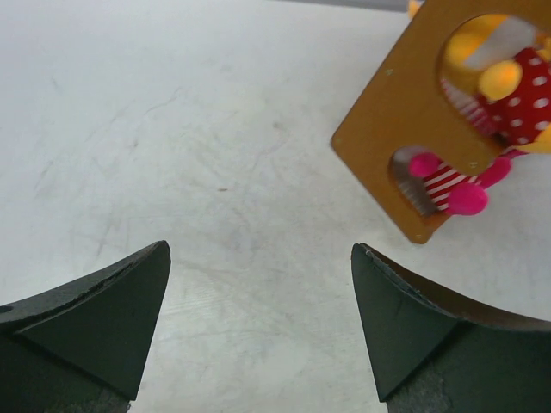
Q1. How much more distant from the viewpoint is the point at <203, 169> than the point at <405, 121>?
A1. Around 3 inches.

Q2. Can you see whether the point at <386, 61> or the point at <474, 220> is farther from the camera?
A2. The point at <474, 220>.

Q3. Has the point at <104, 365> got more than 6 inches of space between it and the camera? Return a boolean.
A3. False

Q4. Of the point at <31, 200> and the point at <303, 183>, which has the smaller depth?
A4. The point at <31, 200>.

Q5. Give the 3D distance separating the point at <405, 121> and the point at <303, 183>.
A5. Around 6 inches.

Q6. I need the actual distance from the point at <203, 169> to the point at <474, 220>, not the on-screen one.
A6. Around 16 inches.

